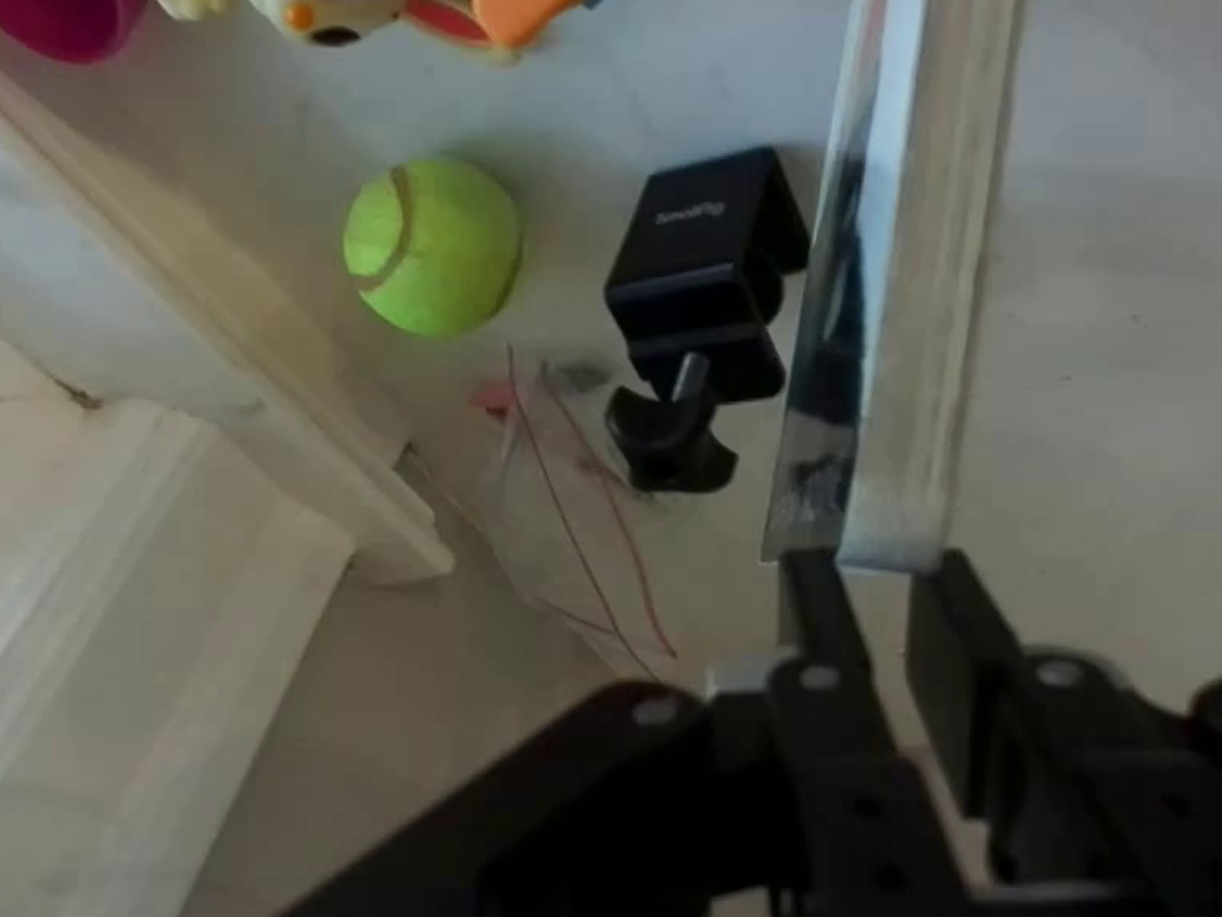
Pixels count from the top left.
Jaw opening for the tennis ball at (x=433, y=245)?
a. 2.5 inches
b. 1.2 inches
a.
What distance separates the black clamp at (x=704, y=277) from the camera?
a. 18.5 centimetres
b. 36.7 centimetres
b.
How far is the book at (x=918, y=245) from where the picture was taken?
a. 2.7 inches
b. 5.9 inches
b.
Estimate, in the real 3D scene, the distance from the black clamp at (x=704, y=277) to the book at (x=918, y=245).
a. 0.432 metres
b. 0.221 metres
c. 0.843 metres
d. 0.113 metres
b.
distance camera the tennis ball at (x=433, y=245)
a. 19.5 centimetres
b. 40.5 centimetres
b.
